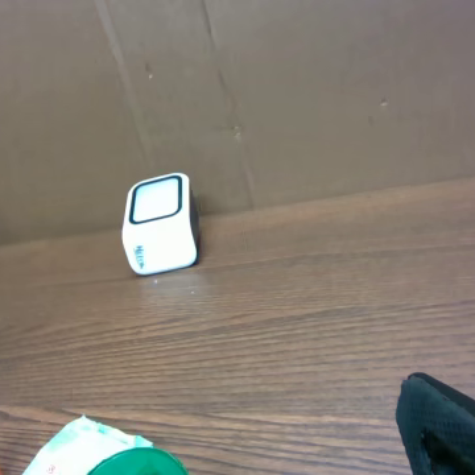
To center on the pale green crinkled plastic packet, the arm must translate left.
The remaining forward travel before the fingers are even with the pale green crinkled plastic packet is 135mm.
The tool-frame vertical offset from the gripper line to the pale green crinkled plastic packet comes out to 180mm down.
